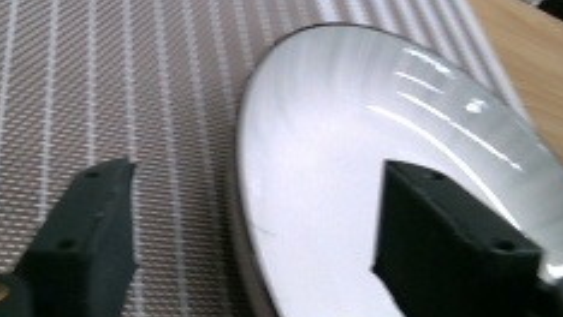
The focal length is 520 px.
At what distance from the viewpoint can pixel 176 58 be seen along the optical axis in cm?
18.5

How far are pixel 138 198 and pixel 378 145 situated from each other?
0.359ft

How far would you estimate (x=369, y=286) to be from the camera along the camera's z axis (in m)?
0.176

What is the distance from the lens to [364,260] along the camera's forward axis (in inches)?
7.17

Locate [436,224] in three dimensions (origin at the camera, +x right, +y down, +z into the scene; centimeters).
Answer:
(2.3, 1.0, 8.3)

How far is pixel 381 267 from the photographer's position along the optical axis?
0.101 m

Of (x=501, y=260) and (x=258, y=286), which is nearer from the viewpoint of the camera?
(x=501, y=260)

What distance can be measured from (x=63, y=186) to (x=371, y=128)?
0.128 metres

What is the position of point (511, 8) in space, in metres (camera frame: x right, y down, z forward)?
(0.174, -0.115, 0.427)

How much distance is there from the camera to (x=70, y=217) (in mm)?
76

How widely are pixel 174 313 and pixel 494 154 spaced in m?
0.163

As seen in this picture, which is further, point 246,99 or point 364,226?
point 364,226

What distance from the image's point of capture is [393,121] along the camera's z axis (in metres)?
0.225

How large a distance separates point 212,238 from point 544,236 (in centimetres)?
14.8

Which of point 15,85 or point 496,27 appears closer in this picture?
point 15,85

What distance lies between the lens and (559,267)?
0.731ft

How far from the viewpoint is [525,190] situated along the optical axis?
236mm
